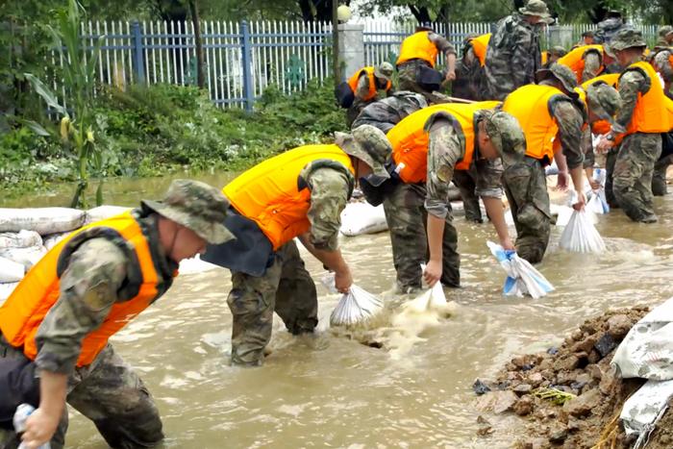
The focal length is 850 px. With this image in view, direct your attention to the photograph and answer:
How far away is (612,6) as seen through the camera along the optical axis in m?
22.4

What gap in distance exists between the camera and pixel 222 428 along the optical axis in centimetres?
430

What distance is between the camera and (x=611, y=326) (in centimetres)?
444

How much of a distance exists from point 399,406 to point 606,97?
14.2 ft

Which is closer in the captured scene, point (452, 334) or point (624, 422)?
point (624, 422)

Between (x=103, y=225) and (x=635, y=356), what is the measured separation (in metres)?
2.27

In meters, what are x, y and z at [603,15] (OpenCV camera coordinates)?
(7.54, -5.90, 24.08)

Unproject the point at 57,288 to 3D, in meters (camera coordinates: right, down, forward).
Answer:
(-1.06, 0.25, 3.24)

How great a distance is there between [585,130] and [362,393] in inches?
165

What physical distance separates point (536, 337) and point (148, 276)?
3.01 metres

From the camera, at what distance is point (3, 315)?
3373 mm

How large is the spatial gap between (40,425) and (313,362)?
7.70 ft

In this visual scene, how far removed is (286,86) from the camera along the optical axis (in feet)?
55.6

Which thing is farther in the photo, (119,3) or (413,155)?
(119,3)

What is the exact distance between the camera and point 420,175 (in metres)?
6.05

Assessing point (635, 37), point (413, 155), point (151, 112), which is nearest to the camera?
point (413, 155)

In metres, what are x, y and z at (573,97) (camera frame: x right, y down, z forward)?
(1.93, -1.03, 6.94)

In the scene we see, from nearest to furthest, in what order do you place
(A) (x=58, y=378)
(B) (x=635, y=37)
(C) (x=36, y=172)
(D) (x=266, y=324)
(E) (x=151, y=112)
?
(A) (x=58, y=378) → (D) (x=266, y=324) → (B) (x=635, y=37) → (C) (x=36, y=172) → (E) (x=151, y=112)

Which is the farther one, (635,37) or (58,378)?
(635,37)

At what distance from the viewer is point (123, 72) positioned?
15.1m

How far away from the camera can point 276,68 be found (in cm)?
1675

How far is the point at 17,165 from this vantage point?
1152 centimetres

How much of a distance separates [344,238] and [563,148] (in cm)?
258
